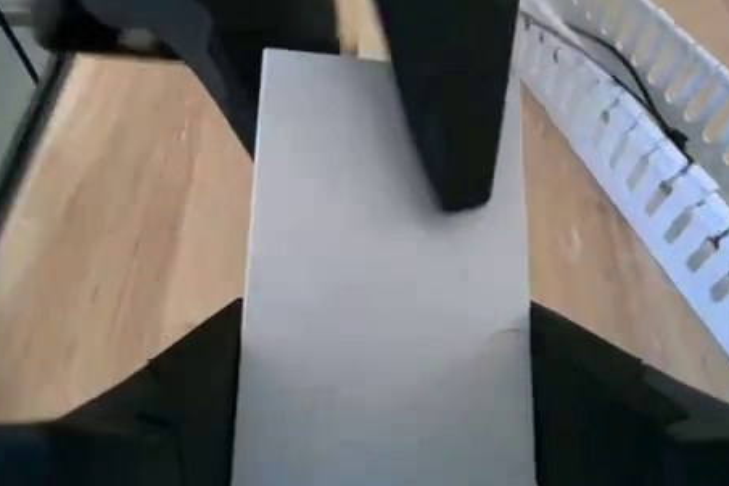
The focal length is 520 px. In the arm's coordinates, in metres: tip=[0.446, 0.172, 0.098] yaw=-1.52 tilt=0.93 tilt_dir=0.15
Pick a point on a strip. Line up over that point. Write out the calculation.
Strip: pixel (378, 284)
Spot straight below the gripper: (390, 325)
Gap right in the picture ≈ -0.001 m
Gap up in the picture ≈ -0.003 m
Picture right, in the arm's axes = (cos(yaw), sin(yaw)) = (cos(-1.52), sin(-1.52)) = (0.051, -0.999)
Picture up, in the arm's axes = (-sin(yaw), cos(yaw)) = (0.999, 0.051)
Move = gap right × picture right + gap up × picture up = -0.001 × (0.051, -0.999) + (-0.003) × (0.999, 0.051) = (-0.003, 0.001) m
Goal = tip + move = (0.446, 0.172) + (-0.003, 0.001) = (0.443, 0.173) m
Distance to move = √((-0.003)² + 0.001²) = 0.003 m
Lined up to begin with (within 0.02 m)? 0.003 < 0.02, so yes
